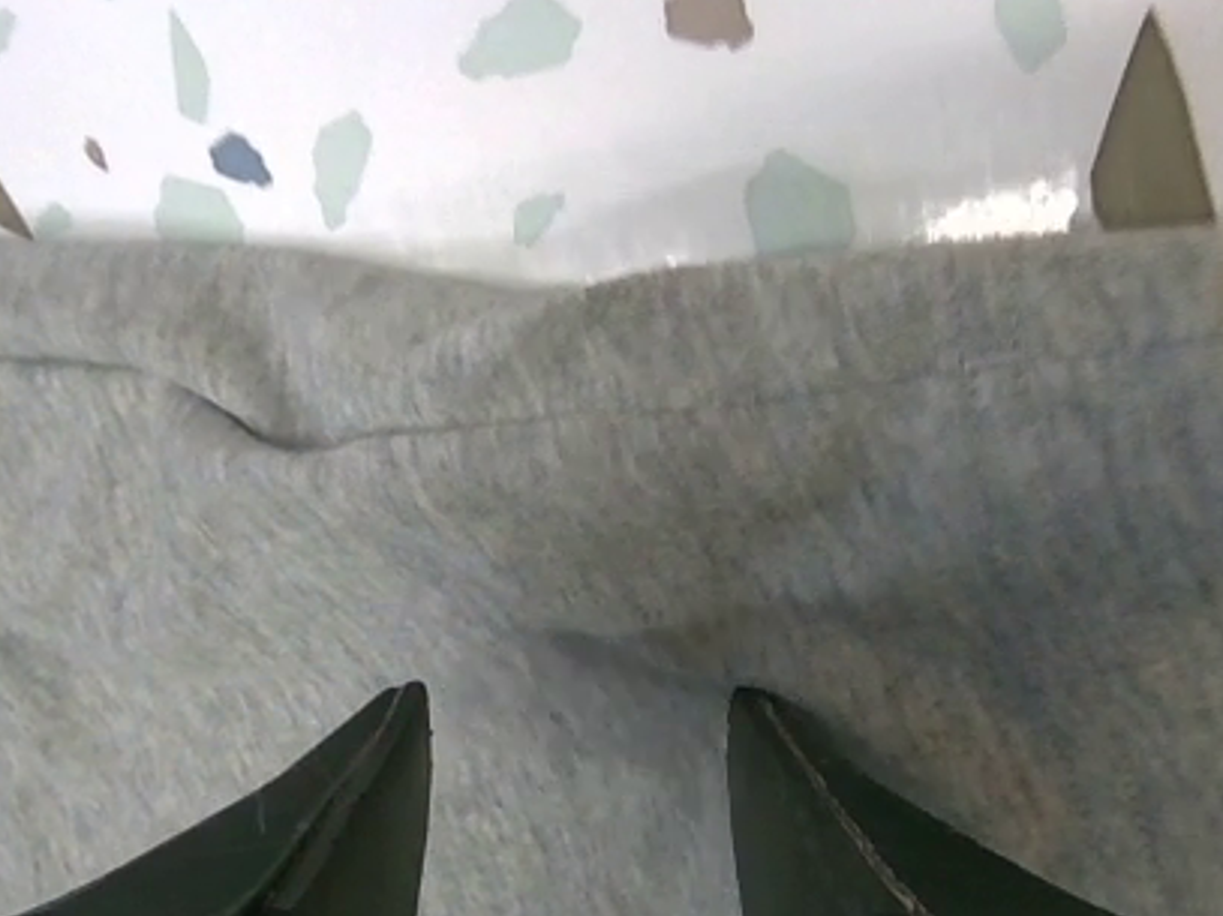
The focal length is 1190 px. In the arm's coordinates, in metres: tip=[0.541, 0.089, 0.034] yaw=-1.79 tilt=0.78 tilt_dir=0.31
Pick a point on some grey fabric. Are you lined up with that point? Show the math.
Grey fabric: at (4, 548)
Where the gripper would land if it went straight down: (627, 680)
Error right in the picture ≈ -0.115 m
Error up in the picture ≈ 0.010 m
Picture right, in the arm's axes = (cos(yaw), sin(yaw)) = (cos(-1.79), sin(-1.79)) = (-0.217, -0.976)
Picture up, in the arm's axes = (-sin(yaw), cos(yaw)) = (0.976, -0.217)
Move = error right × picture right + error up × picture up = -0.115 × (-0.217, -0.976) + 0.010 × (0.976, -0.217) = (0.035, 0.110) m
Goal = tip + move = (0.541, 0.089) + (0.035, 0.110) = (0.576, 0.199) m
Length of the move = √(0.035² + 0.110²) = 0.115 m
Lined up (within 0.02 m)? 0.115 ≥ 0.02, so no
